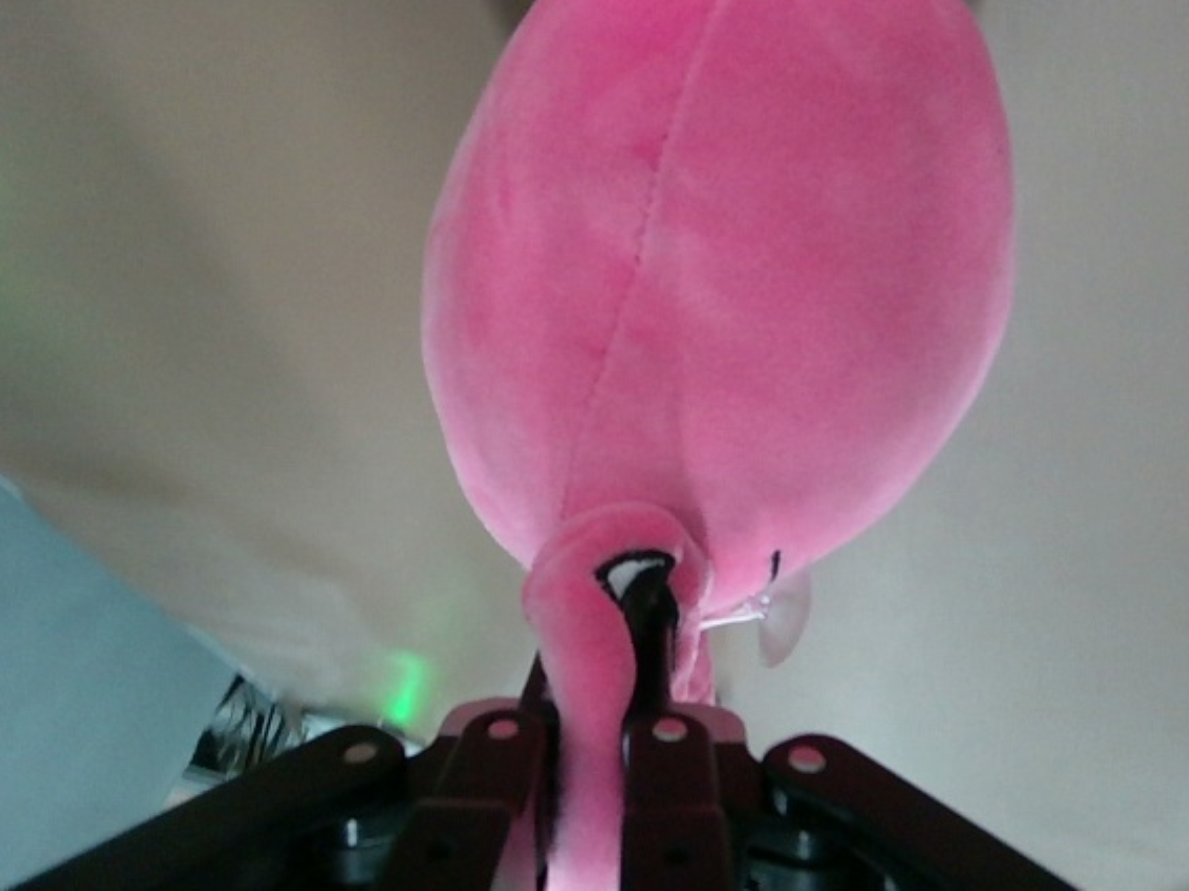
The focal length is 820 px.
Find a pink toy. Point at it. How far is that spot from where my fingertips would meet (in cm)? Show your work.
Where the fingertips would meet: at (605, 704), depth: about 16.4 cm
Pink toy: at (724, 244), depth: about 15.6 cm
Ahead = object depth - fingertip depth = 15.6 - 16.4 = -0.8 cm
Right of the fingertips: about 2.3 cm
Down from the fingertips: about -9.1 cm
Total distance = sqrt(ahead^2 + right^2 + down^2) = sqrt((-0.8)^2 + 2.3^2 + (-9.1)^2) = 9.4 cm
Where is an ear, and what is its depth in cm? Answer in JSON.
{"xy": [588, 722], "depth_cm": 12.3}
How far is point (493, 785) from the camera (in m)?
0.106
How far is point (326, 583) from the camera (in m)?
0.718
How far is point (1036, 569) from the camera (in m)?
0.421
